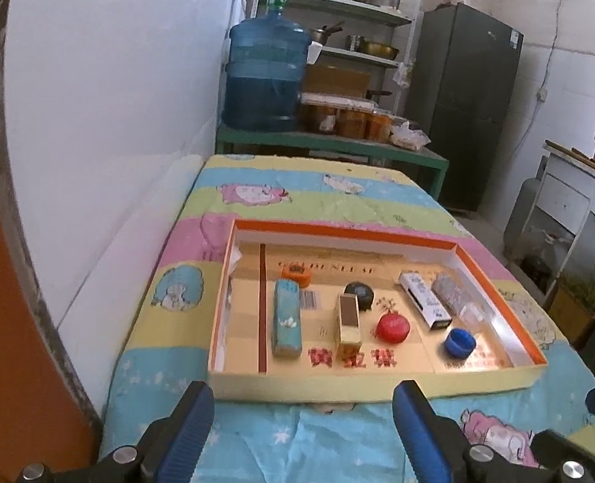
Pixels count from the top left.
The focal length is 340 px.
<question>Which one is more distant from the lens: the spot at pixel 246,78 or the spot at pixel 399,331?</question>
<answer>The spot at pixel 246,78</answer>
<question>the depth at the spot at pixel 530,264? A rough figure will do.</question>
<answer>140 centimeters</answer>
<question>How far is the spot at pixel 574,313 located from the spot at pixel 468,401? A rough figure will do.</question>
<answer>128 centimeters</answer>
